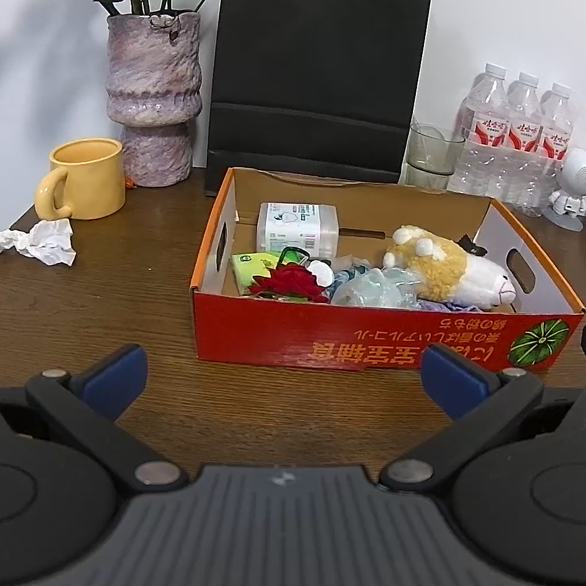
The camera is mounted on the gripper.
If something struck the yellow mug on its left as seen in the photo, would the yellow mug move toward the edge or the middle of the frame?
(1) the edge
(2) the middle
Answer: (2) the middle
After the white wipes pack and the yellow mug trade places, the yellow mug ends up on which side of where it started in the image, left or right?
(1) left
(2) right
Answer: (2) right
If someone said the white wipes pack is to the right of the crumpled white tissue in this photo, would they be wrong?
(1) no
(2) yes
Answer: (1) no
